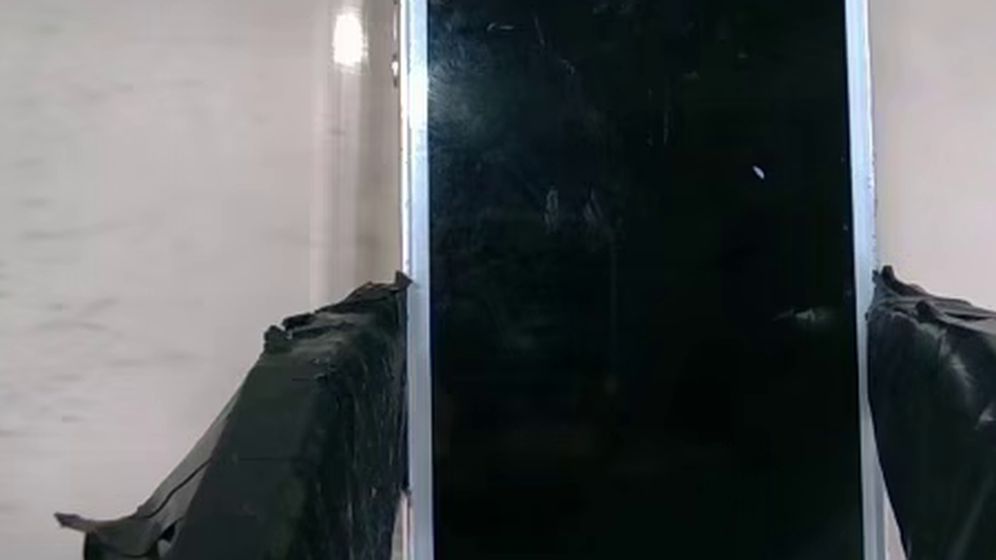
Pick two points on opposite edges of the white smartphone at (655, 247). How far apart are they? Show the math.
Real span ≈ 5.2 cm
Opposite edges: (403, 253), (872, 243)
Apparent span = √((872 - 403)² + (253 - 243)²) = 469 px
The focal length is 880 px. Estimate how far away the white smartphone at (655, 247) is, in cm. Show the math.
Distance from the camera = focal length · real span / apparent span = 880 · 5.2 / 469 = 9.8 cm
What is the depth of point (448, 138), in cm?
9.5
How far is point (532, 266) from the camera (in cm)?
9.5
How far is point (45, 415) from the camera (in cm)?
10.3
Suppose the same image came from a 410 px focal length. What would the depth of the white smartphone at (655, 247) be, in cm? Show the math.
Distance from the camera = focal length · real span / apparent span = 410 · 5.2 / 469 = 4.5 cm
